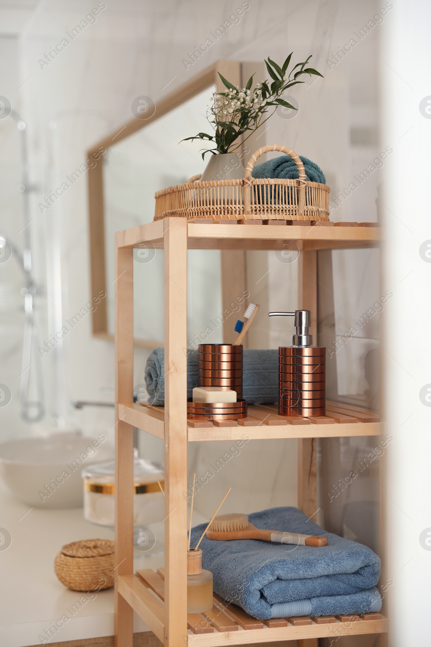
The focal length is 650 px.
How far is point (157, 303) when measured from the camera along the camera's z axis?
1.86 m

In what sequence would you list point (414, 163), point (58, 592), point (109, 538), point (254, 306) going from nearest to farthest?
point (414, 163), point (254, 306), point (58, 592), point (109, 538)

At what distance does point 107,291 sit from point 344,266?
93 centimetres

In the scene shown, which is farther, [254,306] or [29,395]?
[29,395]

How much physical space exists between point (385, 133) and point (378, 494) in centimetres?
56

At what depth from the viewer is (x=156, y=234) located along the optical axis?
952 millimetres

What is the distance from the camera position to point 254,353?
45.5 inches

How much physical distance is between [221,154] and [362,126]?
0.27 metres

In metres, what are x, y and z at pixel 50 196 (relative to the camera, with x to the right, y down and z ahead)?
(-0.48, -0.37, 1.89)

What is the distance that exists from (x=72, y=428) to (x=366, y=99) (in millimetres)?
1265

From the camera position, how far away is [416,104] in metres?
0.85

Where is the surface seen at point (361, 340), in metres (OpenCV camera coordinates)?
(0.25, 0.03, 1.10)

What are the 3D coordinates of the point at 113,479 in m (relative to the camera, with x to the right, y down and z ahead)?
(-0.25, 0.39, 1.61)

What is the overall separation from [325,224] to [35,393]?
1.22 m

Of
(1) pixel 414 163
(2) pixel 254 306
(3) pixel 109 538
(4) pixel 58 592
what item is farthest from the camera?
(3) pixel 109 538

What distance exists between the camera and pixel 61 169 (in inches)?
75.5

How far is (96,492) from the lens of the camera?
61.9 inches

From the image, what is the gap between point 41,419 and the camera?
189 cm

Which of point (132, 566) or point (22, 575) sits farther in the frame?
point (22, 575)

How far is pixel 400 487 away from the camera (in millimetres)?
888

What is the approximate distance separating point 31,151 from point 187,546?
1.34 m

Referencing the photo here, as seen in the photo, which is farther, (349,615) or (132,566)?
(132,566)

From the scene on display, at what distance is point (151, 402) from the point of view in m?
1.12
